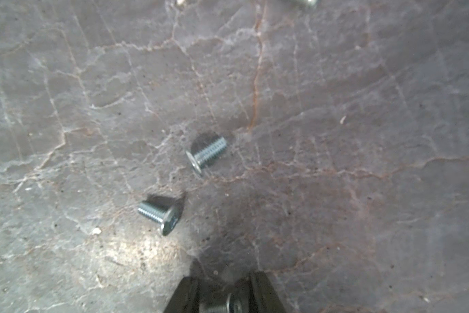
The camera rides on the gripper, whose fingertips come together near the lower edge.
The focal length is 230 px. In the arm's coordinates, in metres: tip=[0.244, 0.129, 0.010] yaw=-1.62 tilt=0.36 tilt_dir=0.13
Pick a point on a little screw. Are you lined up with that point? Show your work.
Little screw: at (227, 311)
Where the gripper would land: (225, 287)
Gap right in the image: about 0.001 m
Gap up in the image: about -0.009 m
Image right, in the arm's axes = (cos(yaw), sin(yaw)) = (cos(-1.62), sin(-1.62)) = (-0.049, -0.999)
Image up, in the arm's axes = (-sin(yaw), cos(yaw)) = (0.999, -0.049)
Move = gap right * image right + gap up * image up = 0.001 * (-0.049, -0.999) + (-0.009) * (0.999, -0.049) = (-0.009, -0.001) m
Goal = tip + move = (0.244, 0.129) + (-0.009, -0.001) = (0.235, 0.128) m
Distance to move = sqrt((-0.009)^2 + (-0.001)^2) = 0.009 m
Lined up (within 0.02 m)? 0.009 < 0.02, so yes
